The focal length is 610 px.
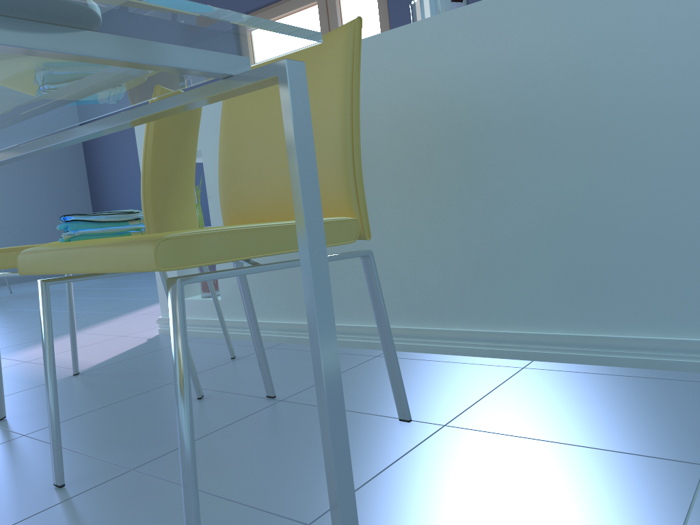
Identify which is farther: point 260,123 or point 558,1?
point 558,1

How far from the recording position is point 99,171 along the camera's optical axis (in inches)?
248

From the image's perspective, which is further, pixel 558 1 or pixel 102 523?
pixel 558 1

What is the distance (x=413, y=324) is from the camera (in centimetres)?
155

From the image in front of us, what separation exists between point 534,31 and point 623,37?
0.18 meters

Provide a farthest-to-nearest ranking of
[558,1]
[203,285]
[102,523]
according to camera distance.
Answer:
[203,285]
[558,1]
[102,523]

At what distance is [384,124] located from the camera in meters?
1.52

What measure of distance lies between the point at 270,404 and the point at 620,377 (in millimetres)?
699

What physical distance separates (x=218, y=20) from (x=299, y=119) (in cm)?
13

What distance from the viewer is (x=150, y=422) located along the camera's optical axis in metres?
1.23

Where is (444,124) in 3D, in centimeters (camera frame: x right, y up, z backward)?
(22, 32, -142)

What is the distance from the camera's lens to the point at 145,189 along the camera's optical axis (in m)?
1.31

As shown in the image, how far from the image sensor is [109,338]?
7.42 feet

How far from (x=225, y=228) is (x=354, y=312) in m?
0.93

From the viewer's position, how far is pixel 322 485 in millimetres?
862

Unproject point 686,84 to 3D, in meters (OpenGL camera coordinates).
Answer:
(0.62, 0.33, -1.11)

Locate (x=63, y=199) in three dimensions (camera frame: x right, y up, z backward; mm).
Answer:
(-2946, 644, -6244)

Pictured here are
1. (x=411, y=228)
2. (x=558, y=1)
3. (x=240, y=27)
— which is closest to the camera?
(x=240, y=27)

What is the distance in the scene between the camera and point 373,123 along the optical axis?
60.5 inches

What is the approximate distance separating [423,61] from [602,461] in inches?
38.2

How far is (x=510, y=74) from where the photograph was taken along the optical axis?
4.29 feet

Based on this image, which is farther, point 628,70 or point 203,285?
point 203,285

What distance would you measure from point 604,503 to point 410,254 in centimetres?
87
